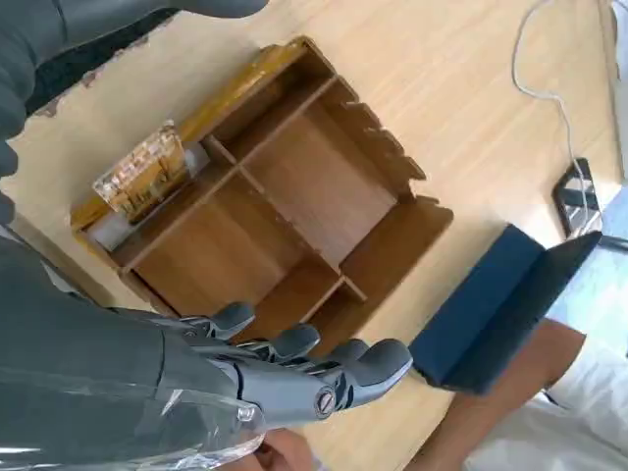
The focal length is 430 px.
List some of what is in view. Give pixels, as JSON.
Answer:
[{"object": "card", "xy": [143, 177]}]

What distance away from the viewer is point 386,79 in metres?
0.422

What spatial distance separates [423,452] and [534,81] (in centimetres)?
52.3

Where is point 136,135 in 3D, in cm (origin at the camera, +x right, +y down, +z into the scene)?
(-13.4, -7.5, 31.5)

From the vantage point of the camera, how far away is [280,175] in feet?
1.109

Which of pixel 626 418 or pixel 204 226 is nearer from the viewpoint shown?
pixel 204 226

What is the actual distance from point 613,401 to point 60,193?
2.335 ft

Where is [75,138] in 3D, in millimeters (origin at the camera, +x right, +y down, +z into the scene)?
(-170, -69, 295)

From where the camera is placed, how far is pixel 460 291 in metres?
0.550

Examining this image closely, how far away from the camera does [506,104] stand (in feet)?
1.736

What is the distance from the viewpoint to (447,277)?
0.551 metres

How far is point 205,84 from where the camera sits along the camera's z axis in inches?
13.06

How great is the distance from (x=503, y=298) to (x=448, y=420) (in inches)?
7.62

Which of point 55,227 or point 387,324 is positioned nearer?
point 55,227

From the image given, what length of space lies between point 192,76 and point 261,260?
0.501 feet

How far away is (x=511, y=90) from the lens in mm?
529

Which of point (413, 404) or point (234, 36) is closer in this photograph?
point (234, 36)

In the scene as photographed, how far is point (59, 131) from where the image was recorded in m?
0.289
